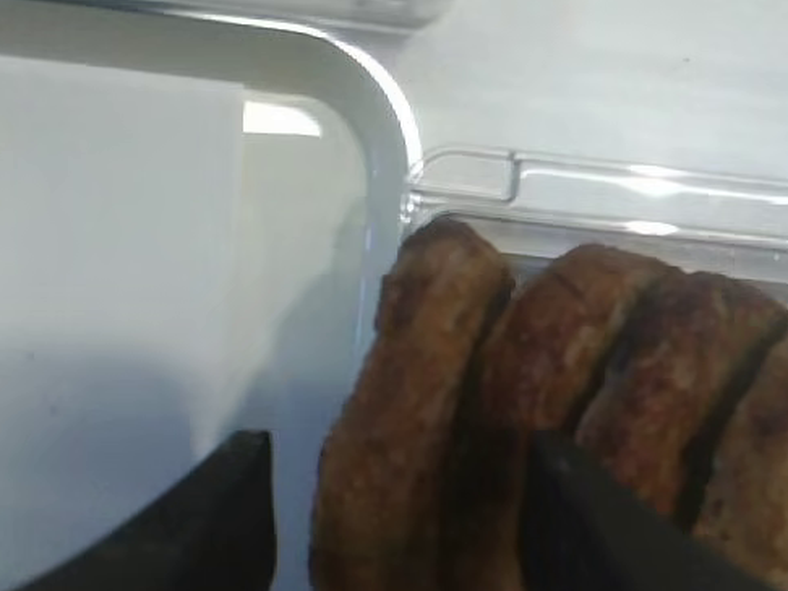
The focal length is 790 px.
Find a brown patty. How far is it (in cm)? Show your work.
Position in the image: (698, 336)
Endpoints: (615, 354), (726, 410)
Apparent size = sqrt((726 - 615)^2 + (410 - 354)^2) = 124 px
True size ≈ 2.1 cm
Depth = focal length * true size / apparent size = 790 * 2.1 / 124 = 13.4 cm
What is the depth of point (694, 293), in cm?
14.0
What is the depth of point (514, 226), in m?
0.160
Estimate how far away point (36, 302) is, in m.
0.192
